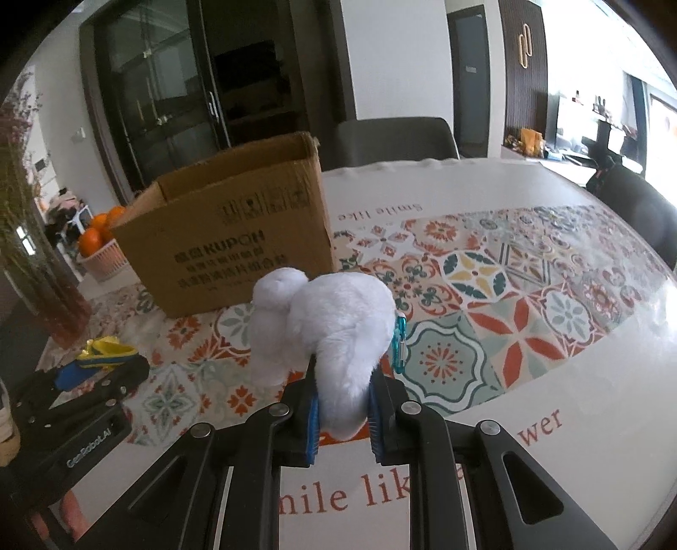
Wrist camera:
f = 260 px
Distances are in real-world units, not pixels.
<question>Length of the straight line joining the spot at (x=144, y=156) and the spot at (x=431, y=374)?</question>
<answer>1877 mm</answer>
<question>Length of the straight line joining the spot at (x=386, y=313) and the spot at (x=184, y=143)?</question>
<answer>1689 mm</answer>
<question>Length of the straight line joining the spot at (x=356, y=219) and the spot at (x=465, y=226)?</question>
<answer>175 mm</answer>
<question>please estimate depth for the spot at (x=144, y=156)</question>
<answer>1132 mm</answer>
